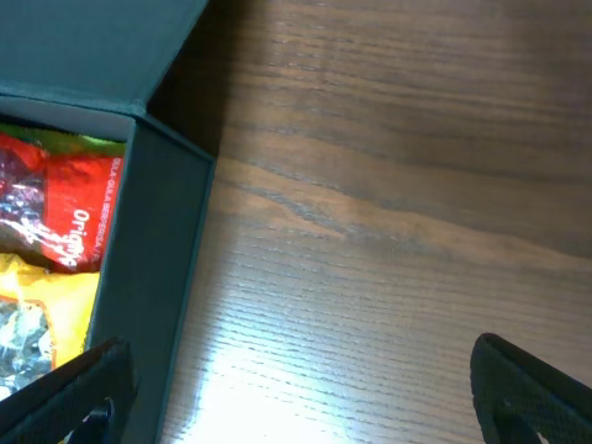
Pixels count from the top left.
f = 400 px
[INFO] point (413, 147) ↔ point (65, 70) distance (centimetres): 17
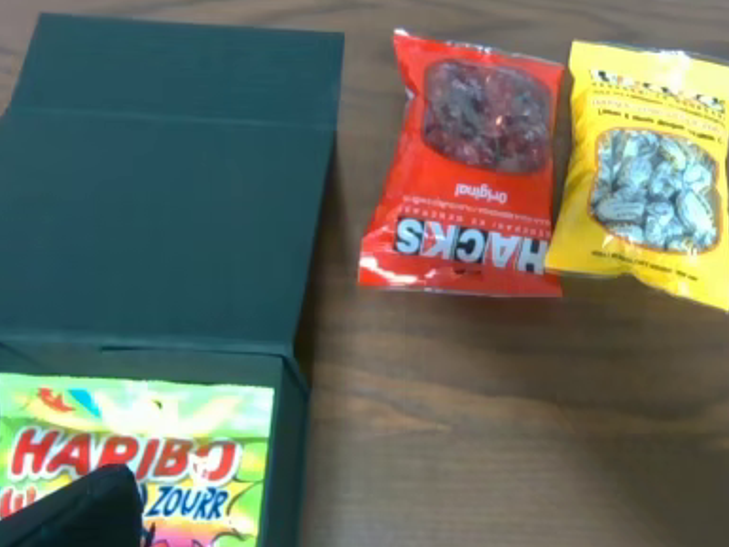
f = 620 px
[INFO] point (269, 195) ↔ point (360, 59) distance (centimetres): 14
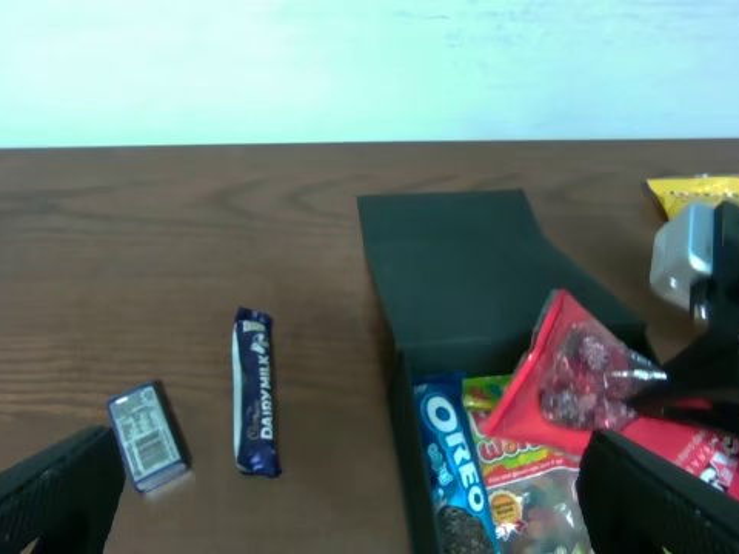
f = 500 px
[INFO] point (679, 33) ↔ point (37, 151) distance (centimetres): 79
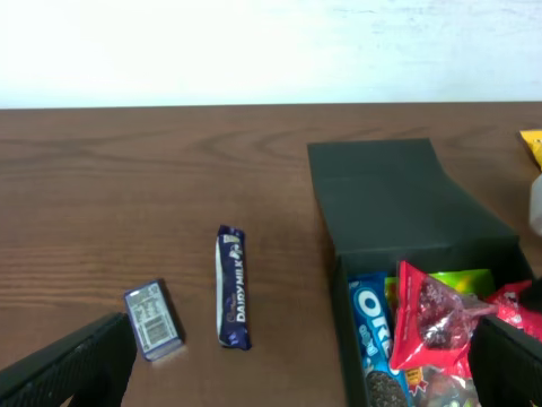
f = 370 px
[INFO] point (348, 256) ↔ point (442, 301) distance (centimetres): 10
